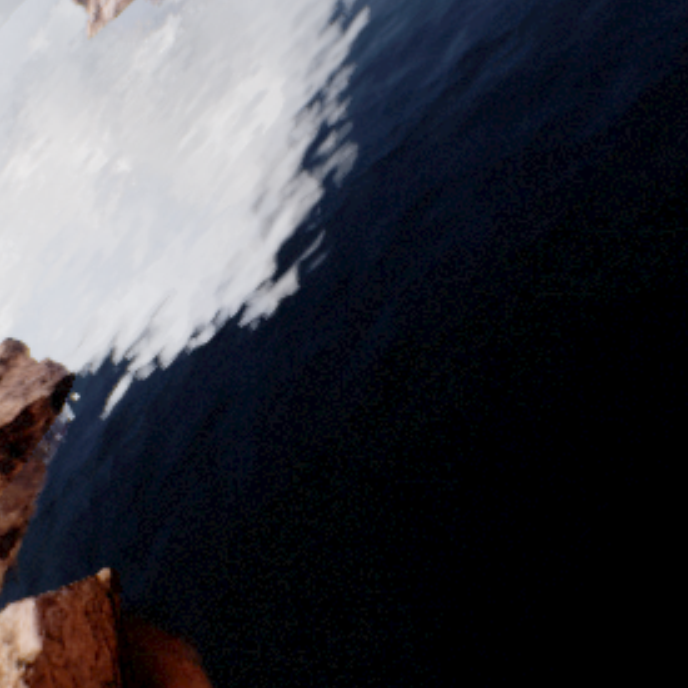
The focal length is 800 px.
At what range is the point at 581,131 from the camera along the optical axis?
1885 inches

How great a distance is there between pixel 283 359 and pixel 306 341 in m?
1.98

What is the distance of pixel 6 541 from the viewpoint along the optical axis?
63888 mm

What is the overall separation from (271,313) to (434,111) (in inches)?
768

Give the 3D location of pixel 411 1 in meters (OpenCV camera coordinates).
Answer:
(5.93, -32.19, 75.51)

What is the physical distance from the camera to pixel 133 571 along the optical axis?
5034 cm

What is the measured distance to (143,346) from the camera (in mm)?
68934

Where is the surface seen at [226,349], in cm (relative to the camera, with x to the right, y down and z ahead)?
(-909, 31, 5945)

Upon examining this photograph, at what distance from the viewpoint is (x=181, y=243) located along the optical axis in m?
77.0

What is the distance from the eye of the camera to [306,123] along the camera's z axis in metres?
74.5

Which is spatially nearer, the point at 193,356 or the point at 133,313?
the point at 193,356

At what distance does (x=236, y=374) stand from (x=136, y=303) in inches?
922

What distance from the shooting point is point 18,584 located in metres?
58.6

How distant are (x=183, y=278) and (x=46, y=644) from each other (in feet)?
127

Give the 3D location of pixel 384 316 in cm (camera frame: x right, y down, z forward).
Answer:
(220, -174, 4948)

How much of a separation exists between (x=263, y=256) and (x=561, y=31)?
27.0 meters

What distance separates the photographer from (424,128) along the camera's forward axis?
2358 inches

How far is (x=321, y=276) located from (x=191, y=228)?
2552 centimetres

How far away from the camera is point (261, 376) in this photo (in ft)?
178
